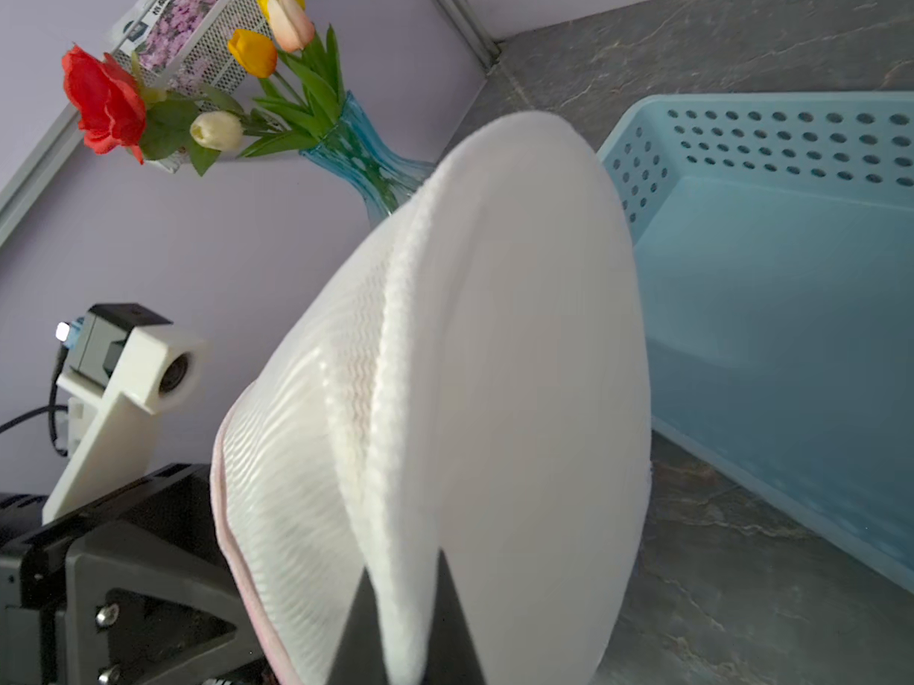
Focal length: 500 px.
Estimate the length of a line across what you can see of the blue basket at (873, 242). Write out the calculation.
Actual size: about 22.6 cm
Edge pixels: (855, 93), (855, 555)
Apparent size = 555 - 93 = 462 px
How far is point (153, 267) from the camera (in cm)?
63.9
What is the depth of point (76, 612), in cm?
17.1
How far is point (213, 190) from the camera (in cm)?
65.7
